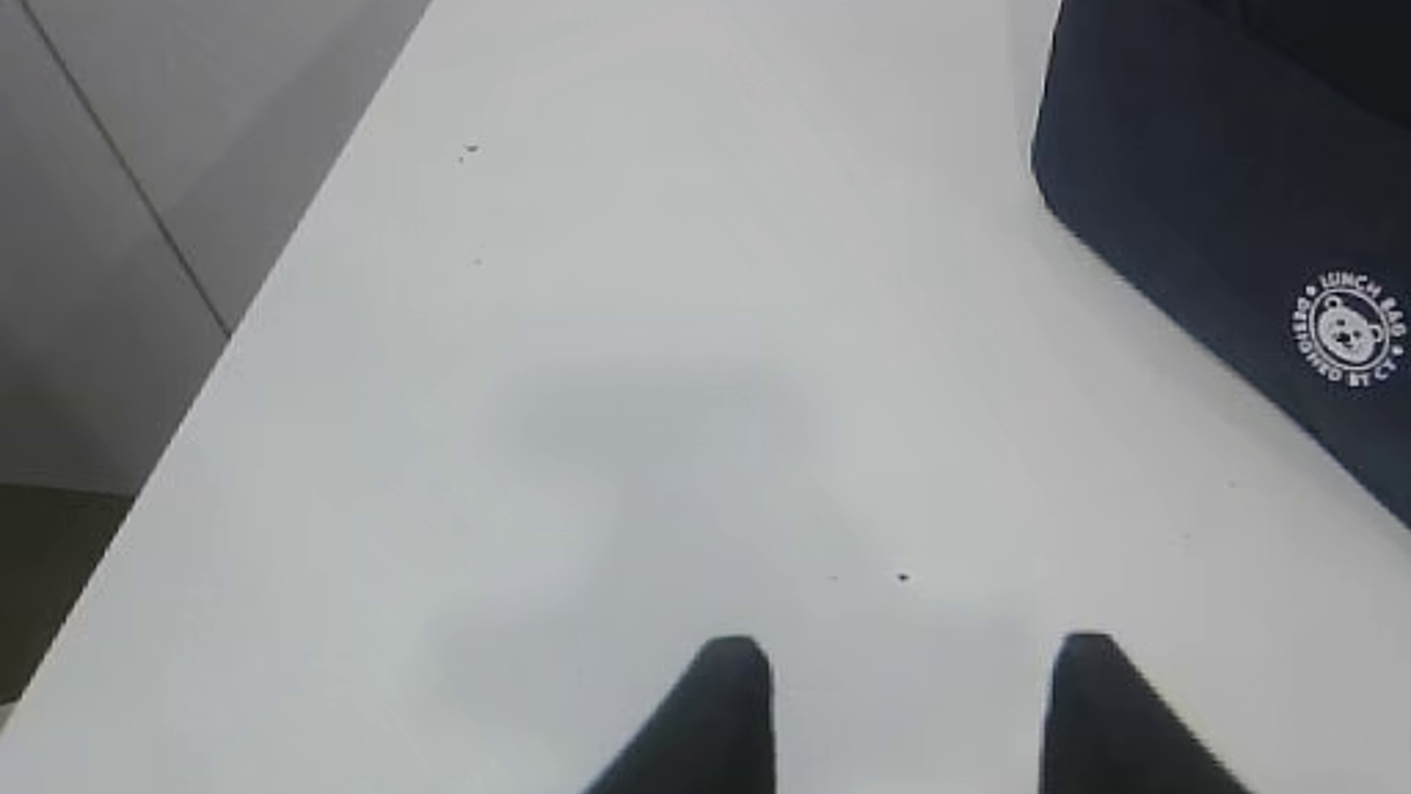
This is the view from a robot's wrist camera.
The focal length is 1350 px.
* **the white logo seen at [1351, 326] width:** 3.2 centimeters
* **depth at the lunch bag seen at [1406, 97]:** 32.4 centimeters
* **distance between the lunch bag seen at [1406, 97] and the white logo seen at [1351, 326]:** 6.5 centimeters
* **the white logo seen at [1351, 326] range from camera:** 36.2 centimeters
